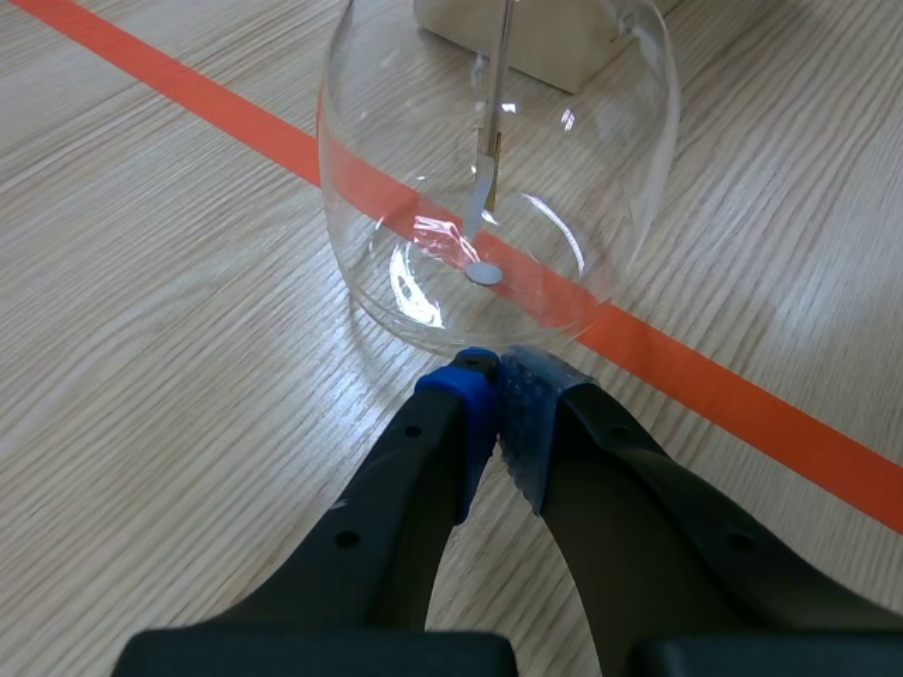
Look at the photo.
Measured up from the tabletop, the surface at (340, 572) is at 8.4 cm.
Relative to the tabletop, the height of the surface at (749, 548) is 8.2 cm.
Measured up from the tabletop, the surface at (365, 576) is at 8.4 cm.
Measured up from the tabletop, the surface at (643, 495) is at 7.5 cm.
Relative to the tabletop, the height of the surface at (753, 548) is 8.3 cm.
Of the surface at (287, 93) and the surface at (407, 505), the surface at (407, 505) is higher.
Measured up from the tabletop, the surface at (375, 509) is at 7.7 cm.
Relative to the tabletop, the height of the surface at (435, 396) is 5.8 cm.
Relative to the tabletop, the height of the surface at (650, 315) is 0.0 cm.
